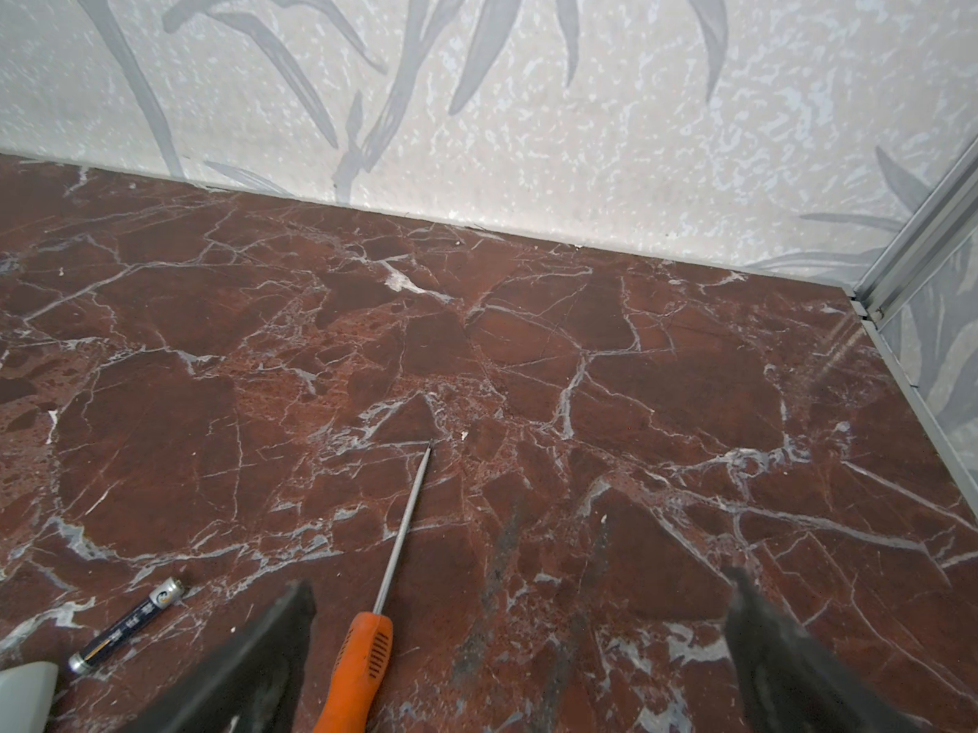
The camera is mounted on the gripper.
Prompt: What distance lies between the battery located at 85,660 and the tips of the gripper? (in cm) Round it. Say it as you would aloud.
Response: twenty-two centimetres

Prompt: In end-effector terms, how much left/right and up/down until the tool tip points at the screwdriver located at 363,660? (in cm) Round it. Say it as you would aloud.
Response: left seven centimetres; down ten centimetres

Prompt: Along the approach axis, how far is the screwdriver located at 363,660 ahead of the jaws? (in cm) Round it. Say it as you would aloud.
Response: five centimetres

